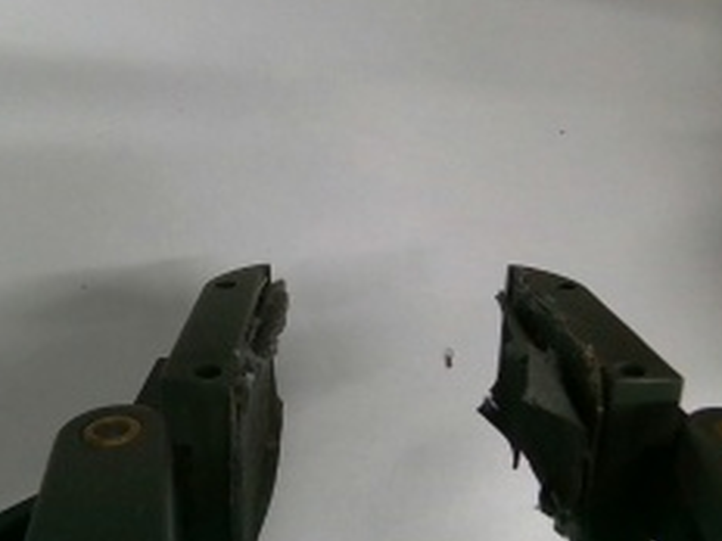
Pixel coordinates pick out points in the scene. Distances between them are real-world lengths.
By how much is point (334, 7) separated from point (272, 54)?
0.026m

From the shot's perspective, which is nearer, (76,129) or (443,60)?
(76,129)

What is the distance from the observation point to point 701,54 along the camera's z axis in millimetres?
280

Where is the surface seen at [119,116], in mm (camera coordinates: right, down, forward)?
(-48, -30, 132)

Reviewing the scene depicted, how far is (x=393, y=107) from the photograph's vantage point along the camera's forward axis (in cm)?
17.5

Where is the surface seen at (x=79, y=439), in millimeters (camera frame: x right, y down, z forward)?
(-29, 17, 67)

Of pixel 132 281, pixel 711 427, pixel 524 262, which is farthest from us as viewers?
pixel 524 262

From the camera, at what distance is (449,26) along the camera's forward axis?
196 mm

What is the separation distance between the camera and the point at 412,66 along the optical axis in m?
0.183

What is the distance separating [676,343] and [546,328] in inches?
5.80

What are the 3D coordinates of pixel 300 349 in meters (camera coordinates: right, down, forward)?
(-0.013, 0.017, 0.140)

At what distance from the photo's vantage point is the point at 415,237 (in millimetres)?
166

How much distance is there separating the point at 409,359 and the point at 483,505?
0.038 meters

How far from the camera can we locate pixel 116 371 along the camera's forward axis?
11.8cm

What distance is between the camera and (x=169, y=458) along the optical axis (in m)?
0.066

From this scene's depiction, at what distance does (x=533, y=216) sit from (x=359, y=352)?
0.074 m

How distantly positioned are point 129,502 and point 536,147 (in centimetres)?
17.0

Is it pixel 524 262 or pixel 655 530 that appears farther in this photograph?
pixel 524 262

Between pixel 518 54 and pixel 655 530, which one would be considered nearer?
pixel 655 530

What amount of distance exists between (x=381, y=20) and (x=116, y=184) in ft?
0.294

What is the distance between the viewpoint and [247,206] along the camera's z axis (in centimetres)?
14.2

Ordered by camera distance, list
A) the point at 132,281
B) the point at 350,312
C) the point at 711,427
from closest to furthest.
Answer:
the point at 711,427, the point at 132,281, the point at 350,312

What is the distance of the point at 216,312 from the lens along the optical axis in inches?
3.39
